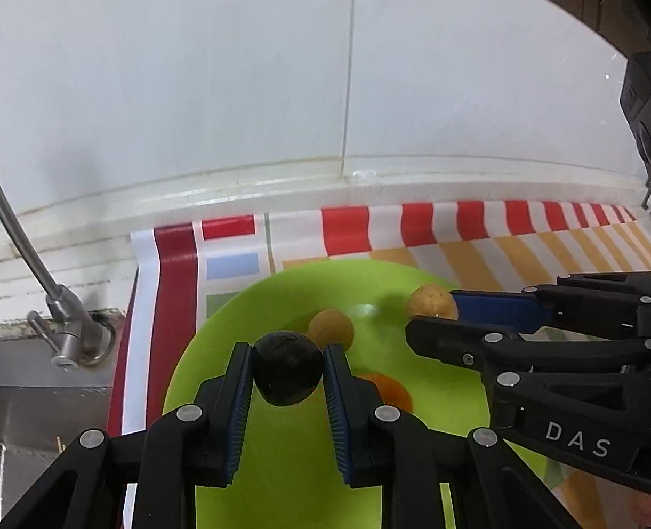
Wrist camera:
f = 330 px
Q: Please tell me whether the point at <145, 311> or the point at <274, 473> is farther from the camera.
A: The point at <145, 311> is the more distant one.
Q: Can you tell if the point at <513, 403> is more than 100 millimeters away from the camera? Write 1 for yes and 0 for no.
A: 0
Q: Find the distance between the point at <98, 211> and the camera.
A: Maybe 215 millimeters.
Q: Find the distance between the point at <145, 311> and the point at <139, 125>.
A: Just about 135 millimeters.
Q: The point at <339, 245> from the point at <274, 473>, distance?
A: 180 millimeters or so.
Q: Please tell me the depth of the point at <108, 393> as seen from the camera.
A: Around 176 millimeters.
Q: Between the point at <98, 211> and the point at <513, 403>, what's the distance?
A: I'd say 285 millimeters.
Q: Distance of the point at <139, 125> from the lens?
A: The depth is 189 millimeters.
